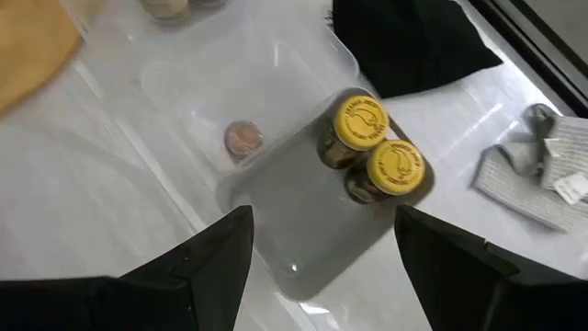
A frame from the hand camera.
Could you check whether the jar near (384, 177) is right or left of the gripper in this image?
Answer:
right
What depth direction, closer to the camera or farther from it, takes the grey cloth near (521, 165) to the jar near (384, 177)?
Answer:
closer
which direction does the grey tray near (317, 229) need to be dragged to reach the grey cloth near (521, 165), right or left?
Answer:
right
